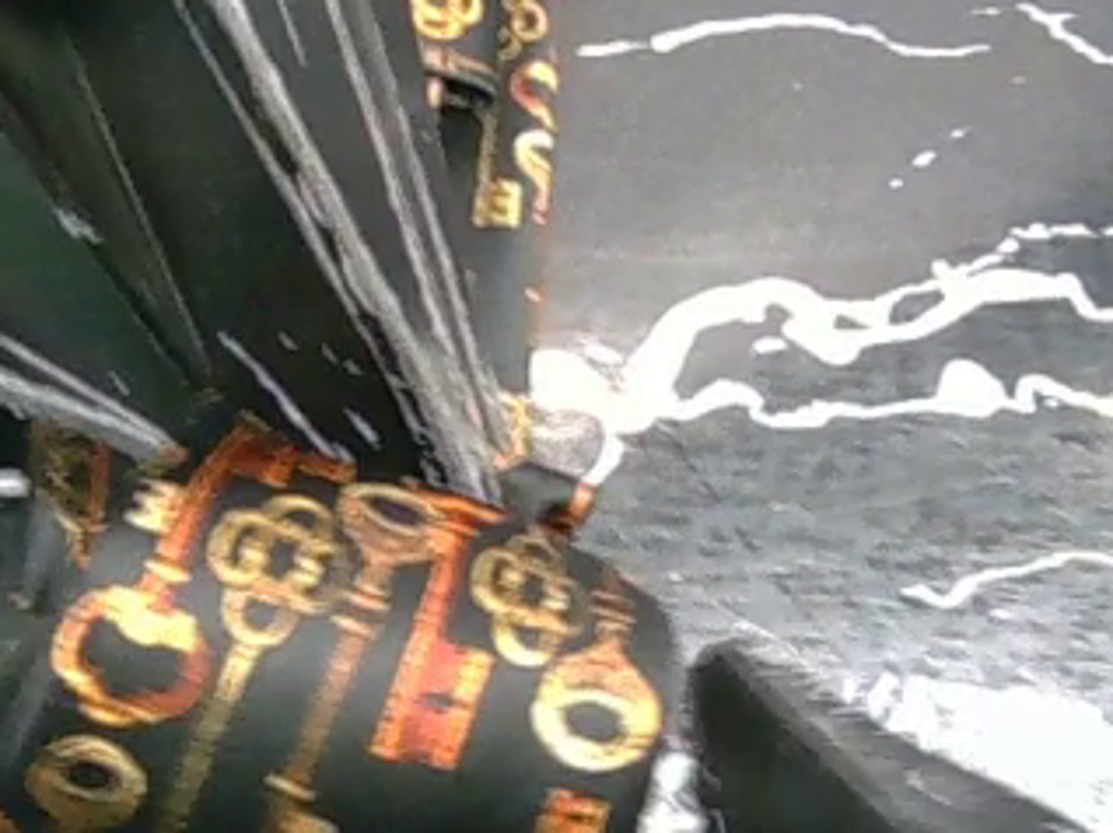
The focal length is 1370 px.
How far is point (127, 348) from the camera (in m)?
0.13
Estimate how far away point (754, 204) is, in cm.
17.5
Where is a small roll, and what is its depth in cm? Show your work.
Location: (348, 719)
Edge pixels: (46, 628), (643, 807)
Span in the image = √((643 - 46)² + (807 - 628)²) = 623 px
True span ≈ 4.9 cm
Distance from the camera = focal length × true span / span in the image = 1370 × 4.9 / 623 = 10.8 cm
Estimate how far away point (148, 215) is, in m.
0.12
